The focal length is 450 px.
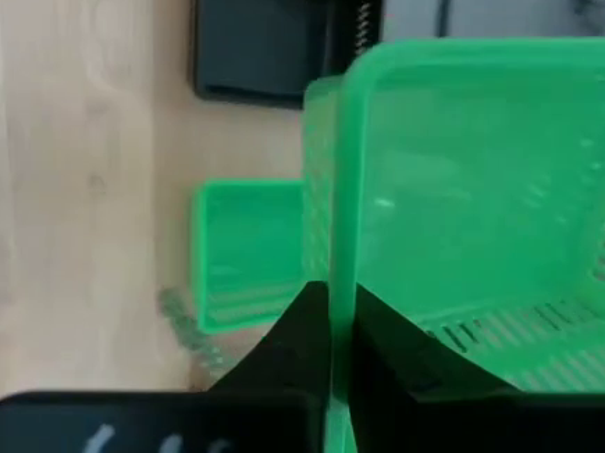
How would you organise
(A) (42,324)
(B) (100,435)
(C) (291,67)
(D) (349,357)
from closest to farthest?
1. (B) (100,435)
2. (D) (349,357)
3. (A) (42,324)
4. (C) (291,67)

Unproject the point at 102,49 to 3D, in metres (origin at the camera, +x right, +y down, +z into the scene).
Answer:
(-0.137, -0.121, 0.300)

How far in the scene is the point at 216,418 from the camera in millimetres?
35

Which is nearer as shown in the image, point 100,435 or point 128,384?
point 100,435

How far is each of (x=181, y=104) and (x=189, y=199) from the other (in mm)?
73

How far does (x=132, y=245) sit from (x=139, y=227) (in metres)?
0.01

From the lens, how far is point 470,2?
5.533 ft

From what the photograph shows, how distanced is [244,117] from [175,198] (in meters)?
0.09

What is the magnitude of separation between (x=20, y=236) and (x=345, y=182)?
29.4 cm

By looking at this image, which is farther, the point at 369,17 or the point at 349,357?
the point at 369,17

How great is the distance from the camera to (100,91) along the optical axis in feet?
1.00

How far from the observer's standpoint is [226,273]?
0.38 metres

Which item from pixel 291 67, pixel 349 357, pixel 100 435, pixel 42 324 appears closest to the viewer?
pixel 100 435

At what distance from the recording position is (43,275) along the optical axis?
308 mm

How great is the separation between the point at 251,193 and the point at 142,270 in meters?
0.10

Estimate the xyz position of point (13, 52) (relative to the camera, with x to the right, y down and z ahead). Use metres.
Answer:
(-0.182, -0.109, 0.272)

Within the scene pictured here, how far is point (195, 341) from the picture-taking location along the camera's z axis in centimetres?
37.0

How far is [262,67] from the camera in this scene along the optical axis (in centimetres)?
36.3

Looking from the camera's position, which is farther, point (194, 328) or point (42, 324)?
point (194, 328)

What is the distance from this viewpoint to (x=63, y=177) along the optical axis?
302mm

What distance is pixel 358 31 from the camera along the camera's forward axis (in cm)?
36.9

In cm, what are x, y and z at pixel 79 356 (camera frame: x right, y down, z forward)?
(-16.8, 9.8, 33.2)

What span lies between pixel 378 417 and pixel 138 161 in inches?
11.85
